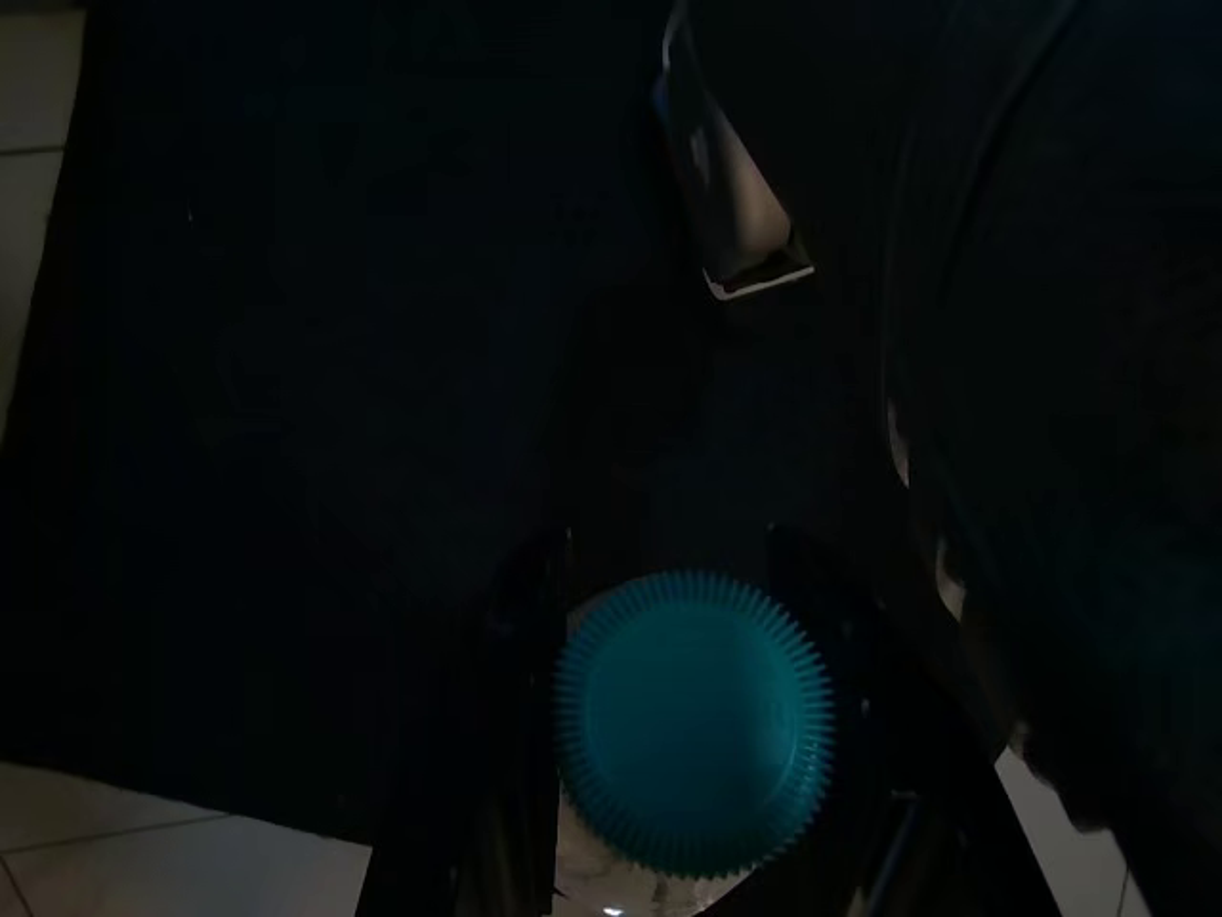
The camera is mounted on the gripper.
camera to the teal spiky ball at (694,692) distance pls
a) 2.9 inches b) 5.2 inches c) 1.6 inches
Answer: a) 2.9 inches
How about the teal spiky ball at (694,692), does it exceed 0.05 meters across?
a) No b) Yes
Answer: a) No
